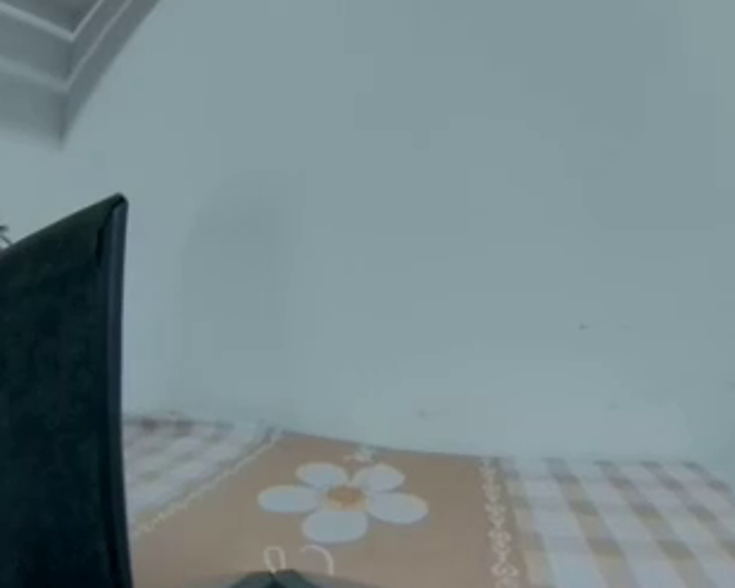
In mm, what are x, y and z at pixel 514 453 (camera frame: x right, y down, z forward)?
(216, 210, 472)

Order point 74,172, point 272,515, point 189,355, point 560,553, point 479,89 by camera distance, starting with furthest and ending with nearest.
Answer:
point 74,172, point 189,355, point 479,89, point 272,515, point 560,553

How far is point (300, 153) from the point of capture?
1.859 feet

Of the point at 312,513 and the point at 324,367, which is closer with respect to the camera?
the point at 312,513

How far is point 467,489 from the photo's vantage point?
36.3 centimetres

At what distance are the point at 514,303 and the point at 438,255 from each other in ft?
0.391

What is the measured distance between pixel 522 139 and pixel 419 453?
1.489 ft

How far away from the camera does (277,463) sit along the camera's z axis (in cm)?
42.0

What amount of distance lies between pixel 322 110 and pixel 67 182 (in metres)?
0.638

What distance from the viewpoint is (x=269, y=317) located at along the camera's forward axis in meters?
0.558

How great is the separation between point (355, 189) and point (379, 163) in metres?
0.051

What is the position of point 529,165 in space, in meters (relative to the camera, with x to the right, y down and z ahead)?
(0.222, -0.179, 0.504)

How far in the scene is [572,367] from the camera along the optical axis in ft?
1.553

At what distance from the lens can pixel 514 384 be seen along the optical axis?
48.5 cm

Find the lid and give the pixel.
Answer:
(20, 420)

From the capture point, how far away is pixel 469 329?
502mm

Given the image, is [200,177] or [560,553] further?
[200,177]

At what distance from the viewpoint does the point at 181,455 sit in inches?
16.79
